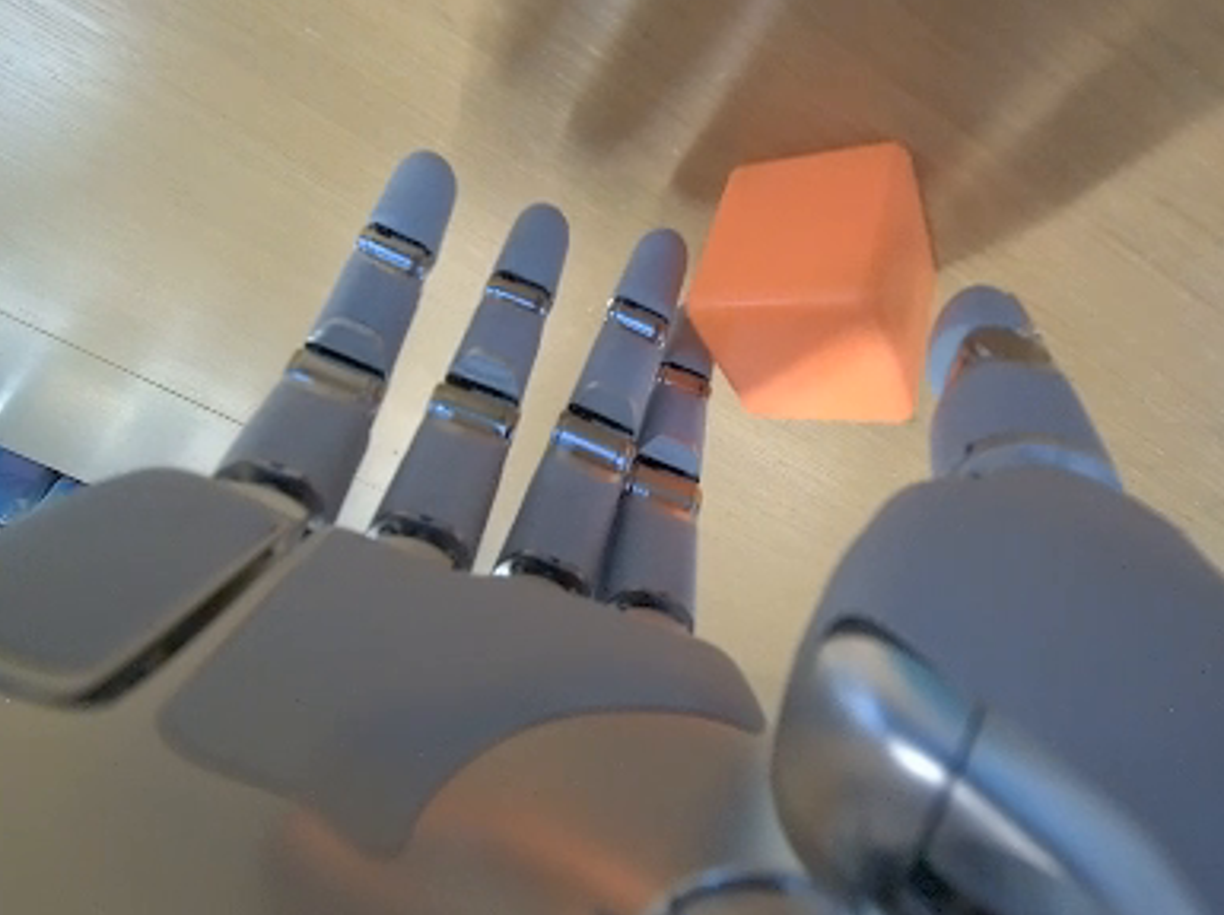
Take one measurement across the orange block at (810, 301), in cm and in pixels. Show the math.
Actual size: about 5.5 cm
Edges: (810, 157), (810, 417)
Apparent size = 417 - 157 = 260 px
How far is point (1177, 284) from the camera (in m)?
0.167
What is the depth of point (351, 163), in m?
0.228
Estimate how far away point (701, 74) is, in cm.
16.2
